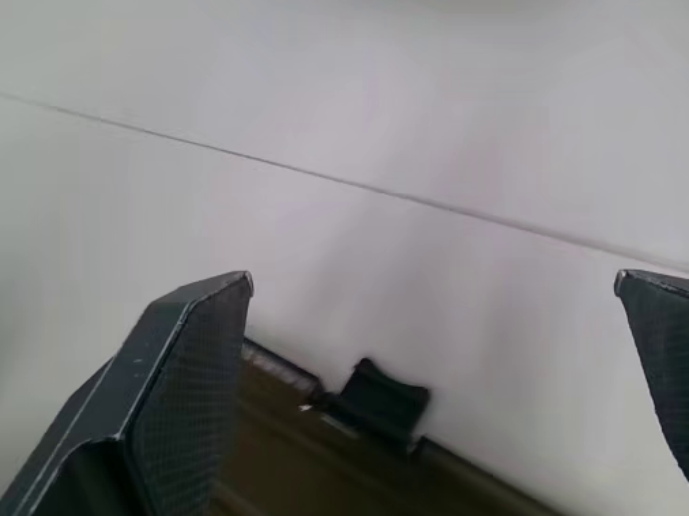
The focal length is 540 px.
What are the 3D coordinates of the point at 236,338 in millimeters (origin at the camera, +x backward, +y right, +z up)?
(-95, -19, -14)

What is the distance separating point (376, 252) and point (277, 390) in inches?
3.16

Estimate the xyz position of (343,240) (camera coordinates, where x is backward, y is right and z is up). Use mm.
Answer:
(-268, 0, 9)

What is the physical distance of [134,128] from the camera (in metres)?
0.34

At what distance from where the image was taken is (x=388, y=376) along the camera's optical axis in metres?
0.23

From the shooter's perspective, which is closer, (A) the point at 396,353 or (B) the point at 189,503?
(B) the point at 189,503

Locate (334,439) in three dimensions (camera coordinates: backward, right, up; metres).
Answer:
(-0.213, -0.004, -0.072)

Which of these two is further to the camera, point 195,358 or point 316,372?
point 316,372

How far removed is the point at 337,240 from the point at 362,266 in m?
0.02

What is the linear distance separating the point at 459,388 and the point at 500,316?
0.04 meters

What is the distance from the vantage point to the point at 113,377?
0.211 ft

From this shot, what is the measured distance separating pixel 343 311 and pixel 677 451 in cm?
17.4

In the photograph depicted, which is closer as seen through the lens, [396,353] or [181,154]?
[396,353]

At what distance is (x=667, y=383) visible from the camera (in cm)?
8.4

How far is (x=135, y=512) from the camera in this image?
0.200 feet

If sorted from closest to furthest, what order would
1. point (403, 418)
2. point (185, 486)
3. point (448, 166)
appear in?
1. point (185, 486)
2. point (403, 418)
3. point (448, 166)

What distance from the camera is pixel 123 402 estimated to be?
0.199 feet

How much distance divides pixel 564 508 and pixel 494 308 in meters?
0.08

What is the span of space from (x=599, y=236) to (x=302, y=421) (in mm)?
156

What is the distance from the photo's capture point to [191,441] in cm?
7.0

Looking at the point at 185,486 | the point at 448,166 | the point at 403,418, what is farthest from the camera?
the point at 448,166

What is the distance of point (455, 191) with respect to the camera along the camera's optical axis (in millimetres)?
272

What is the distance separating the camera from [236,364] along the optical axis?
0.311 feet
